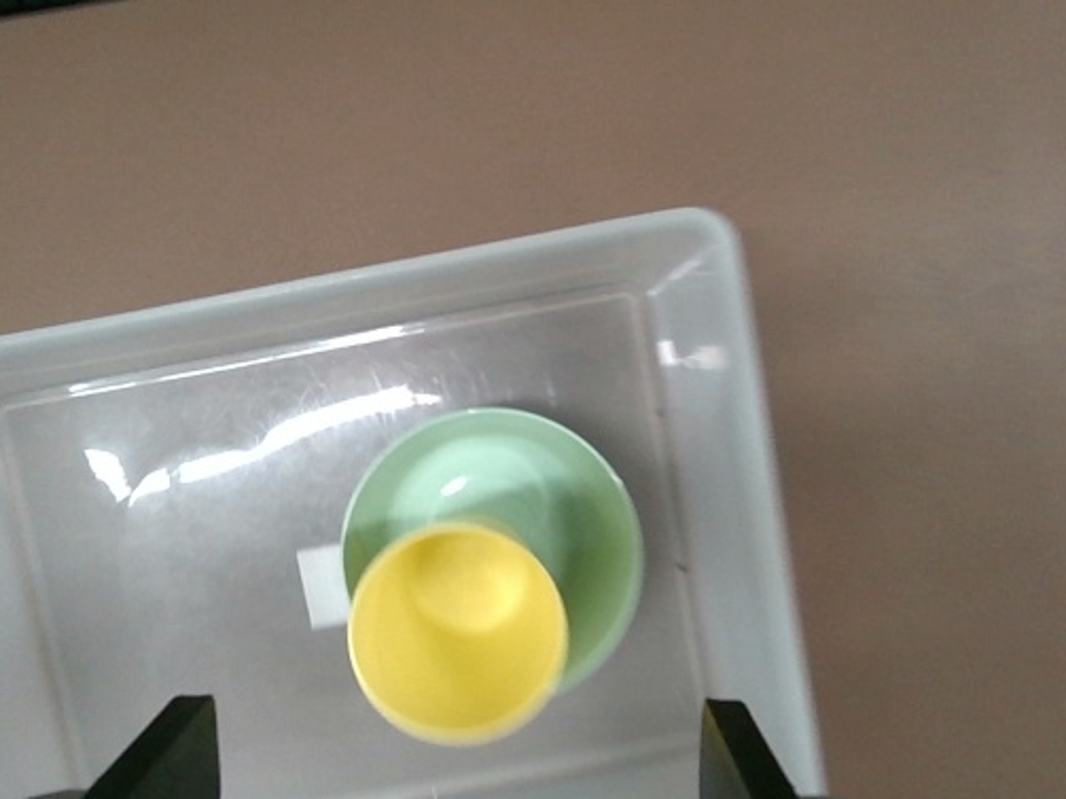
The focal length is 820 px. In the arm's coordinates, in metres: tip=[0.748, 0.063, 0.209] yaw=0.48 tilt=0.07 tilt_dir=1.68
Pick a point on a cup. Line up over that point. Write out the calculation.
Cup: at (456, 634)
Going straight down, the gripper lands at: (477, 573)
Error right in the image ≈ -0.009 m
Error up in the image ≈ -0.027 m
Image right, in the arm's axes = (cos(yaw), sin(yaw)) = (cos(0.48), sin(0.48)) = (0.887, 0.462)
Image up, in the arm's axes = (-sin(yaw), cos(yaw)) = (-0.462, 0.887)
Move = error right × image right + error up × image up = -0.009 × (0.887, 0.462) + (-0.027) × (-0.462, 0.887) = (0.004, -0.028) m
Target = tip + move = (0.748, 0.063) + (0.004, -0.028) = (0.752, 0.035) m
Distance to move = √(0.004² + (-0.028)²) = 0.028 m
Lined up before moving (within 0.02 m)? 0.028 ≥ 0.02, so no
